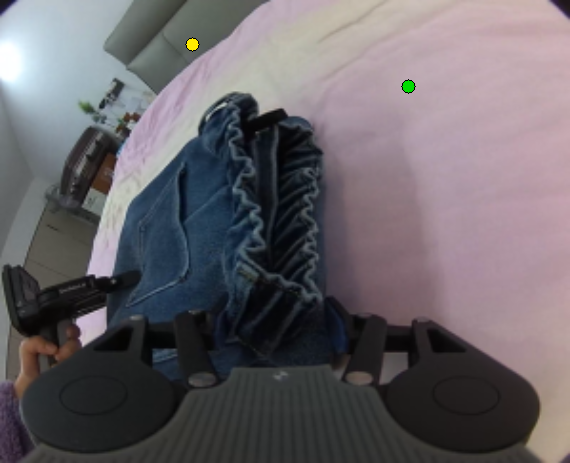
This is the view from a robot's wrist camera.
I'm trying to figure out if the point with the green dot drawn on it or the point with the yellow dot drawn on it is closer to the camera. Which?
the point with the green dot drawn on it
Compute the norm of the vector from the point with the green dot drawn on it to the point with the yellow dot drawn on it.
94.5cm
